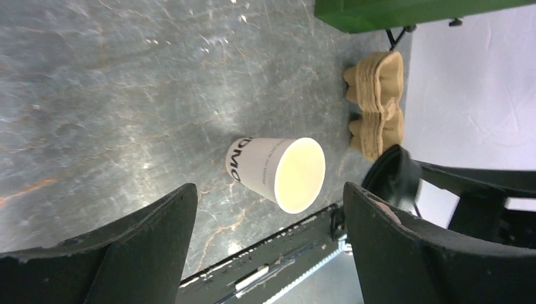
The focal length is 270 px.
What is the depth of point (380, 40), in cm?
61.8
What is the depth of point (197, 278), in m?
0.372
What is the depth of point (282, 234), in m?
0.486
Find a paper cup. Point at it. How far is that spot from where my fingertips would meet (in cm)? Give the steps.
Where the fingertips would meet: at (268, 187), depth ≈ 14.9 cm
Paper cup: at (276, 164), depth ≈ 28.6 cm
Ahead = object depth - fingertip depth = 28.6 - 14.9 = 13.7 cm
Right of the fingertips ≈ 0.6 cm
Down from the fingertips ≈ -0.6 cm
Total distance = sqrt(ahead^2 + right^2 + down^2) = sqrt(13.7^2 + 0.6^2 + (-0.6)^2) = 13.7 cm
